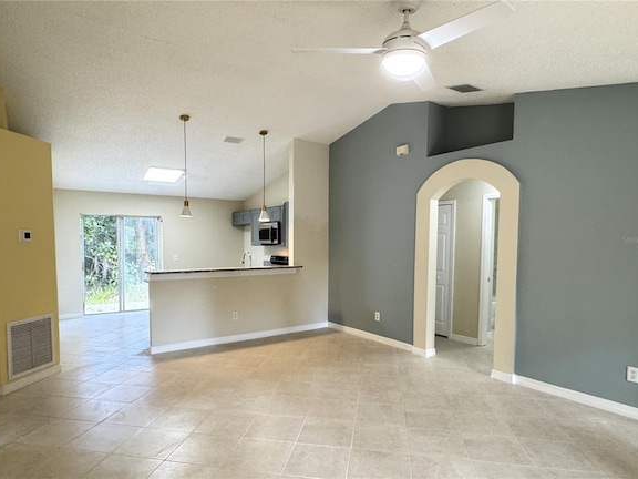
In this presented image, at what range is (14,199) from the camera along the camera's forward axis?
332 cm

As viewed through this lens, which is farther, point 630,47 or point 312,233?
point 312,233

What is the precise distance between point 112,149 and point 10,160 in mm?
1628

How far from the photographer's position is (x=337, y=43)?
2.92m

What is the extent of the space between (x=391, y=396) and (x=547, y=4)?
10.7 feet

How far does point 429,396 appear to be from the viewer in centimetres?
333

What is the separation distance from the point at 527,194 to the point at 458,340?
8.39ft

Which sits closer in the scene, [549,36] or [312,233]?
[549,36]

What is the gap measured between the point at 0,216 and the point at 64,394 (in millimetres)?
1798

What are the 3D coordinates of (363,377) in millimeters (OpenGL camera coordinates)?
(479, -1483, -3745)

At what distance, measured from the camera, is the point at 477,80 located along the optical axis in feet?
11.7

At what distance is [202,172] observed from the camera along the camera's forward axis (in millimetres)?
6060

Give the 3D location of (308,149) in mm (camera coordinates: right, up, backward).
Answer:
(-173, 1441, -5520)

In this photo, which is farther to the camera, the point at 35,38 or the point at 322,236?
the point at 322,236

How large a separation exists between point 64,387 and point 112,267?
3.73 metres

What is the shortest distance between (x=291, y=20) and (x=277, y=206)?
13.3ft

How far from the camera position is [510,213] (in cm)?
367

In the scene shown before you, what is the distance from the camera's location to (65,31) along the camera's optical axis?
2664 mm

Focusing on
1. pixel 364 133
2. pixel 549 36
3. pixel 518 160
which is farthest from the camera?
pixel 364 133

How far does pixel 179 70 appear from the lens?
330cm

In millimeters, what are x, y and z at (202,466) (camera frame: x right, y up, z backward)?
(-765, -1480, -2240)

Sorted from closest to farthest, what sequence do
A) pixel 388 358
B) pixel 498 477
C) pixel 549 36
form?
pixel 498 477 < pixel 549 36 < pixel 388 358

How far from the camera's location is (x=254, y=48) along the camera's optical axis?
9.92 ft
